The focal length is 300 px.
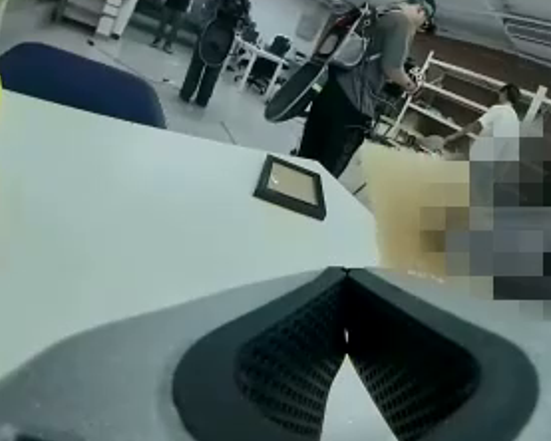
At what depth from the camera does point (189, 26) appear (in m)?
4.580

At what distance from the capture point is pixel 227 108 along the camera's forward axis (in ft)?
11.630

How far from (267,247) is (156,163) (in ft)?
0.639

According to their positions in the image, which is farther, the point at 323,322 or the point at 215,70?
the point at 215,70

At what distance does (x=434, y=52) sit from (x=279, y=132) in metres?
3.071

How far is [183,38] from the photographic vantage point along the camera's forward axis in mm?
4690

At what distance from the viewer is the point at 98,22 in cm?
368.5

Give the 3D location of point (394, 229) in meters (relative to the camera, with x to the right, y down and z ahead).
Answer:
(0.062, 0.007, 0.154)

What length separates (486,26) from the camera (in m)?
3.067

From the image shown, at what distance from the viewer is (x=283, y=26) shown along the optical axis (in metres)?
4.223

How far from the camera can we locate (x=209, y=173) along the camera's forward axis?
0.455m

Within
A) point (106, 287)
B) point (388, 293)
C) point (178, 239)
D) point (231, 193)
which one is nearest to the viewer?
point (388, 293)

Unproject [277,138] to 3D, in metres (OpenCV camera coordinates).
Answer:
(0.005, -0.926, 3.364)

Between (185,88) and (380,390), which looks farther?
(185,88)

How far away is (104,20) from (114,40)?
1.092 feet

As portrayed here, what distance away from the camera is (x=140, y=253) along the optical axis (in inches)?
11.09

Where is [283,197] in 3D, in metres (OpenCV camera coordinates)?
(0.011, -0.033, 0.457)

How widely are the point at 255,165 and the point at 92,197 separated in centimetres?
29.3

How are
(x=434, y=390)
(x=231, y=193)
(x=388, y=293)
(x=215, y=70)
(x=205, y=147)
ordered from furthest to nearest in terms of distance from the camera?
(x=215, y=70), (x=205, y=147), (x=231, y=193), (x=388, y=293), (x=434, y=390)

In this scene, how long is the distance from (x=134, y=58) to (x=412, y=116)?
163.42 inches

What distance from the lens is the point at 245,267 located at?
1.059ft

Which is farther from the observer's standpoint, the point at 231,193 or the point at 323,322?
the point at 231,193

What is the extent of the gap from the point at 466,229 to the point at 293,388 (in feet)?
0.366
